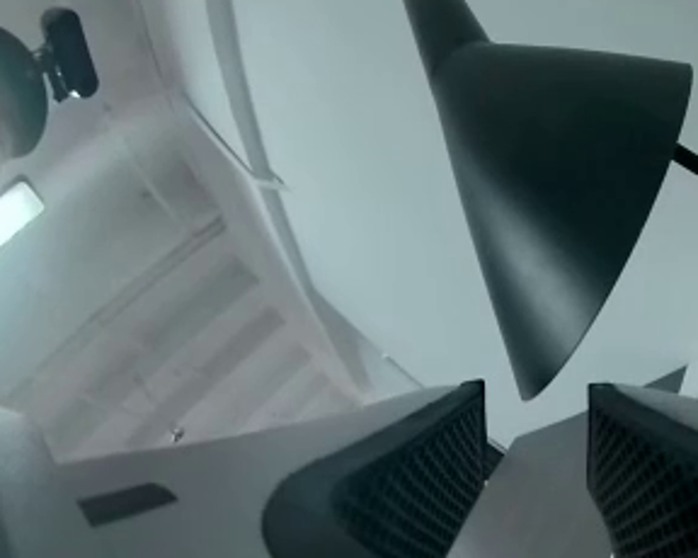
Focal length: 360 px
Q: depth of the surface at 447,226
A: approximately 67.7 cm
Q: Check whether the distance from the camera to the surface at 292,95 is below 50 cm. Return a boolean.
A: false
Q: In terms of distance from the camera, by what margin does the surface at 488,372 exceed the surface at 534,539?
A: approximately 47.2 cm
